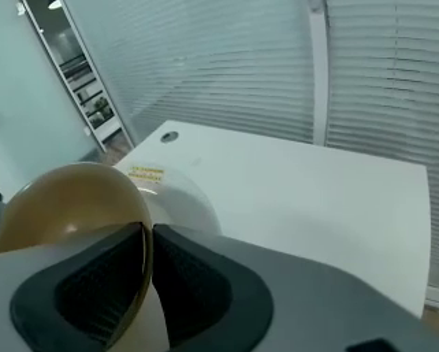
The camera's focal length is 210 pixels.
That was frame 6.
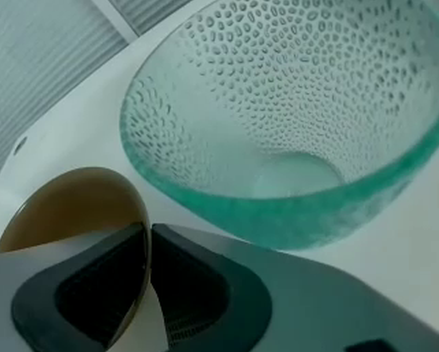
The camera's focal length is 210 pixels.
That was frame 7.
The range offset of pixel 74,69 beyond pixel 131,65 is 12.9cm.
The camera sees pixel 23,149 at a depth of 37.5cm.
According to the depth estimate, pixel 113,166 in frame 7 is 20.4cm from the camera.
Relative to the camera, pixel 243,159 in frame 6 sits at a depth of 55.6cm.
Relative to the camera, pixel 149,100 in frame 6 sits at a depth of 88.4cm.
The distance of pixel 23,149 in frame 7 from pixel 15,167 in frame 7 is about 6.1cm.
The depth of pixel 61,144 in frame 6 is 153.1cm.
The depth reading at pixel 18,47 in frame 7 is 31.3cm.
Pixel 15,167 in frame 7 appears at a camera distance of 34.4cm.
